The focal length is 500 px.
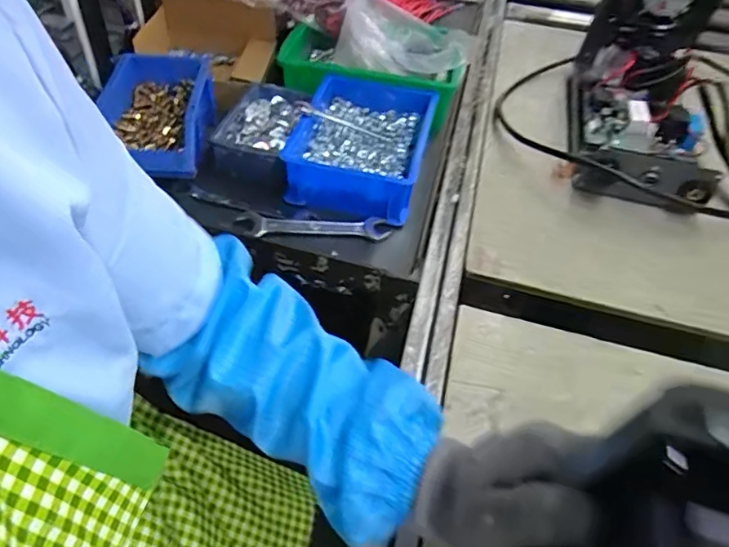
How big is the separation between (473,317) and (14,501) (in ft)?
1.32

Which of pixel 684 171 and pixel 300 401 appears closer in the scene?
pixel 300 401

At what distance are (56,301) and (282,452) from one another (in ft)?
0.61

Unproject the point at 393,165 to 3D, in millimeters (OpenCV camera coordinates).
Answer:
(33, -126, 588)

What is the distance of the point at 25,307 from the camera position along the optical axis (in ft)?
0.62

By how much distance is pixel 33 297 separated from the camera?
0.622ft

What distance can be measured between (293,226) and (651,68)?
1.728 feet

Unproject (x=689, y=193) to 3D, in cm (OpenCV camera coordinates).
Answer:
(37.2, -9.2, 61.1)

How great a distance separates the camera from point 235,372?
0.33 metres

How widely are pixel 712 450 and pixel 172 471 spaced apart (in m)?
0.39

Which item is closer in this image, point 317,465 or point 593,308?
point 317,465

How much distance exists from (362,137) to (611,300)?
0.34 meters

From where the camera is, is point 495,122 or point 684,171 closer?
point 684,171

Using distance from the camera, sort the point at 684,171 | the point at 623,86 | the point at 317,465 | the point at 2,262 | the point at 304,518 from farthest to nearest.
the point at 623,86
the point at 684,171
the point at 304,518
the point at 317,465
the point at 2,262

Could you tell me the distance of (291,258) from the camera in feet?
1.72

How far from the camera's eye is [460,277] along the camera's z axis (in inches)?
21.16

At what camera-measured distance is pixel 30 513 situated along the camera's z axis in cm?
18.7

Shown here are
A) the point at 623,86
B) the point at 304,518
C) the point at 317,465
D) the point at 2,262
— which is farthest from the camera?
the point at 623,86

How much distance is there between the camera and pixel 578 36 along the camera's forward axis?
0.94m

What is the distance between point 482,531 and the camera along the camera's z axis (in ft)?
0.84

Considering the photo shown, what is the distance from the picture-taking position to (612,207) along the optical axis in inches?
25.54

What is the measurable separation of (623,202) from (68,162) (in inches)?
24.46

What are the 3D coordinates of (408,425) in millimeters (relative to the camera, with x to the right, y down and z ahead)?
(27, 94, 312)
